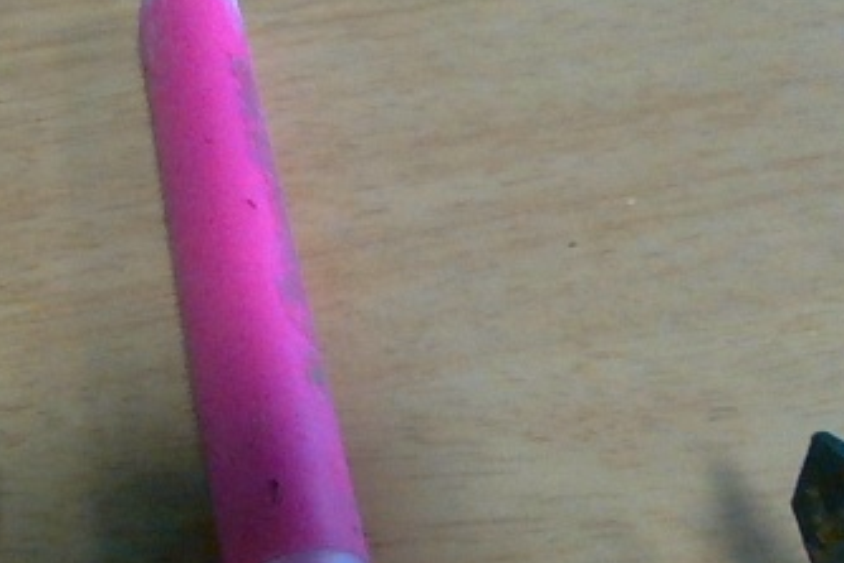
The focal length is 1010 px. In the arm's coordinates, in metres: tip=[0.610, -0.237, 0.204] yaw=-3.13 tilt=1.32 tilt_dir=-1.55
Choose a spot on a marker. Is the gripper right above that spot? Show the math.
Marker: pixel (251, 321)
Spot straight below the gripper: (357, 515)
Offset right in the picture ≈ -0.012 m
Offset up in the picture ≈ 0.024 m
Picture right, in the arm's axes = (cos(yaw), sin(yaw)) = (cos(-3.13), sin(-3.13)) = (-1.000, -0.012)
Picture up, in the arm's axes = (-sin(yaw), cos(yaw)) = (0.012, -1.000)
Move = offset right × picture right + offset up × picture up = -0.012 × (-1.000, -0.012) + 0.024 × (0.012, -1.000) = (0.012, -0.024) m
Goal = tip + move = (0.610, -0.237) + (0.012, -0.024) = (0.622, -0.261) m
Distance to move = √(0.012² + (-0.024)²) = 0.027 m
Lined up (within 0.02 m)? 0.027 ≥ 0.02, so no
